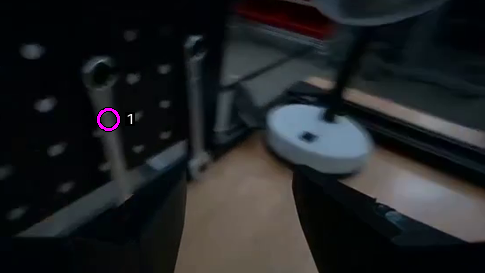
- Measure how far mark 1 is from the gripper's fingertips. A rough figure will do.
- Roughly 12 cm.
